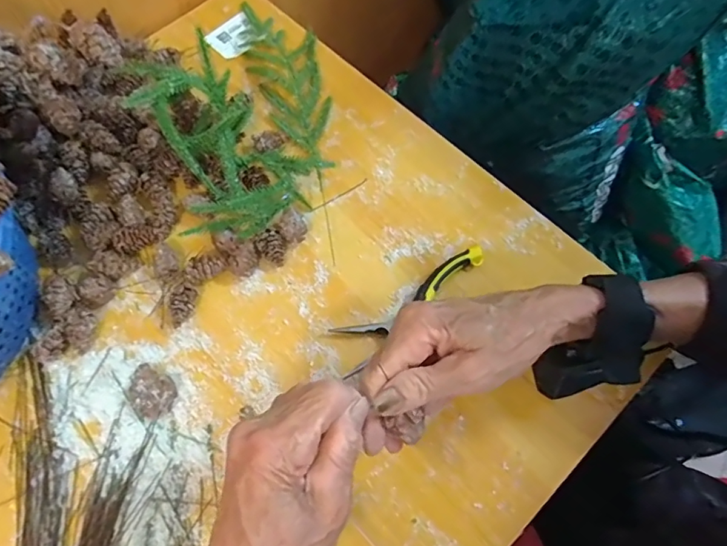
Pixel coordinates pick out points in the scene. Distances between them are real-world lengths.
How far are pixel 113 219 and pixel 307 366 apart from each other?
0.222 metres

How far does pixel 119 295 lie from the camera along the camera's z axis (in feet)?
1.385

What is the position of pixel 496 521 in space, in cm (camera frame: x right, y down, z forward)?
(9.6, 18.0, 35.2)

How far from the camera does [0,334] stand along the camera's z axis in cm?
36.2

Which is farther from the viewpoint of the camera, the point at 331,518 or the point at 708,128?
the point at 708,128

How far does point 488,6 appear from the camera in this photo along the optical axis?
500mm

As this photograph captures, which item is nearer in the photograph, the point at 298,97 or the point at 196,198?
the point at 196,198

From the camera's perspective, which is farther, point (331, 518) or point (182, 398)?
point (182, 398)

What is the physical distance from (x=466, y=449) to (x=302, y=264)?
0.204 metres

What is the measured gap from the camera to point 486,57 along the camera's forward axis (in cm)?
57.0

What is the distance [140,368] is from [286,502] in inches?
8.88

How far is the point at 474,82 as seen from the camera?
60.0cm

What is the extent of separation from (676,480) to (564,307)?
0.286m

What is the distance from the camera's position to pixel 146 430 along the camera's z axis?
373 mm

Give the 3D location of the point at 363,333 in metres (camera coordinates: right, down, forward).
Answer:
(0.000, 0.050, 0.401)

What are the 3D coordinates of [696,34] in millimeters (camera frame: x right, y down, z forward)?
(341, -244, 498)

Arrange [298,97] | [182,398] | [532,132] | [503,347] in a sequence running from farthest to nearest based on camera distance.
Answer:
[532,132], [298,97], [182,398], [503,347]

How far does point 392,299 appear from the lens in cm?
41.6

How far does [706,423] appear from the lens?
805 millimetres

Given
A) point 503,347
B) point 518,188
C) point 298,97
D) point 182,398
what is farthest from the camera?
point 518,188

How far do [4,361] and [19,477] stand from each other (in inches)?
3.50

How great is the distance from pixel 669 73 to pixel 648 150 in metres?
0.105

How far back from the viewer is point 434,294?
40.4cm
